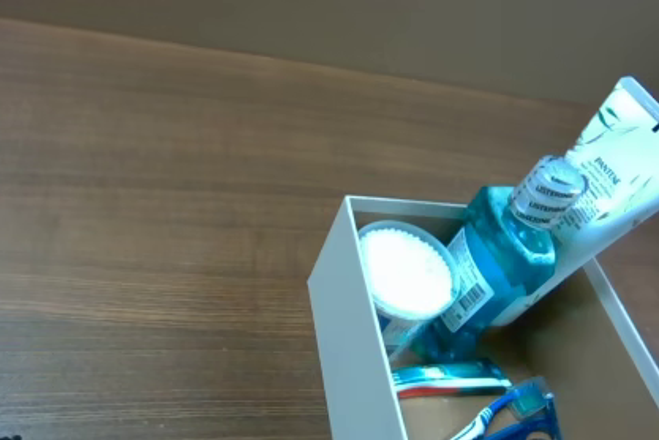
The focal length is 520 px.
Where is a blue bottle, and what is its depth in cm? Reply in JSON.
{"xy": [503, 244], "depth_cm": 31.9}
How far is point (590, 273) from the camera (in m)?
0.36
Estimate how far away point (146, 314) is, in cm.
38.0
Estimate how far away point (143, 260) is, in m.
0.41
